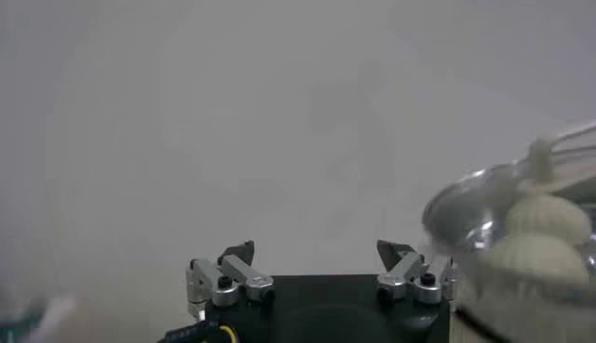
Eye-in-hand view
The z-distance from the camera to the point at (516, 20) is 52.5 cm.
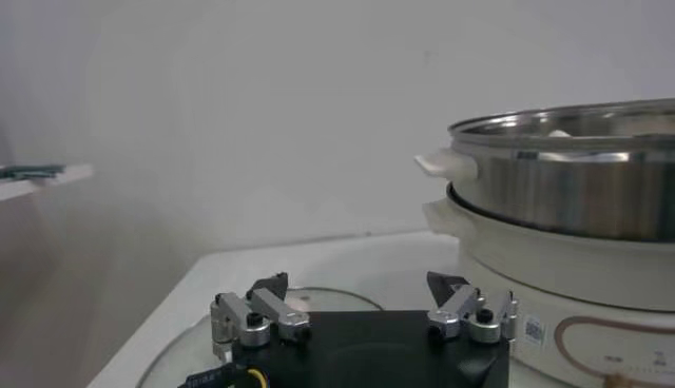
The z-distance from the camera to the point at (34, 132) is 62.4 cm.
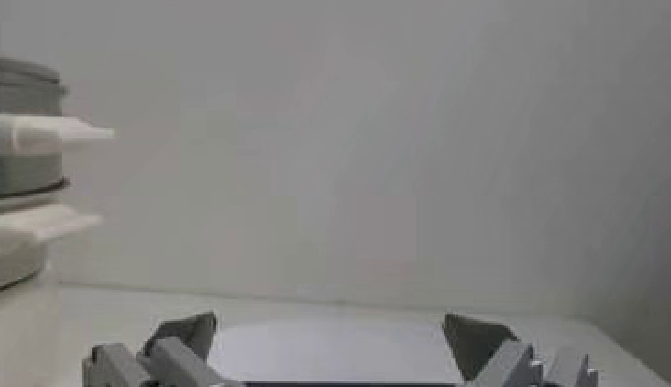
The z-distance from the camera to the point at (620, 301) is 69.7 cm.
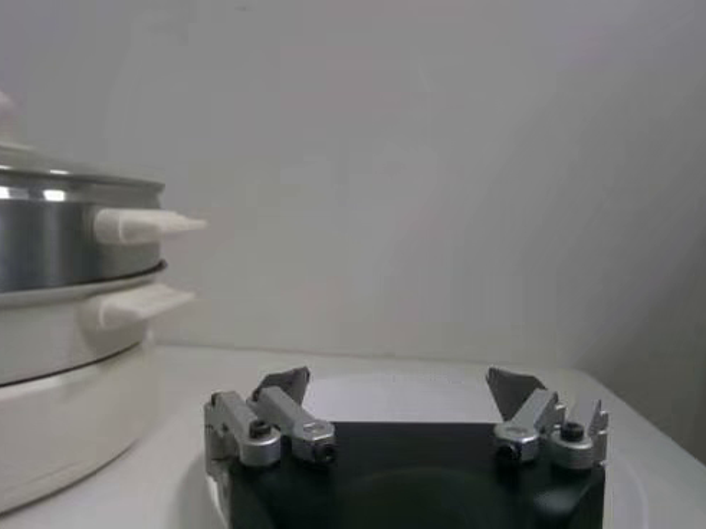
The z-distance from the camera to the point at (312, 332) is 67.6 cm.
